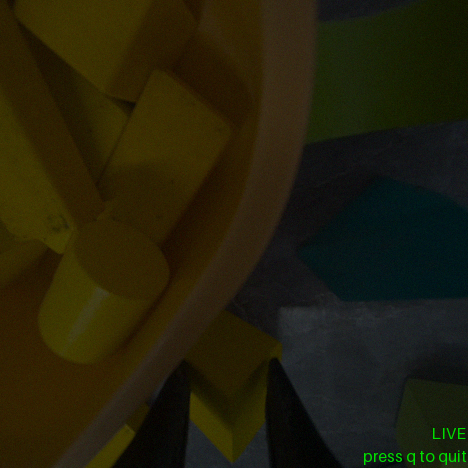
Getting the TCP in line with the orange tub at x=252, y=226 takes zero centimetres right and seven centimetres up.
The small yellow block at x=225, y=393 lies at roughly eight centimetres from the camera.
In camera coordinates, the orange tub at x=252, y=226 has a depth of four centimetres.
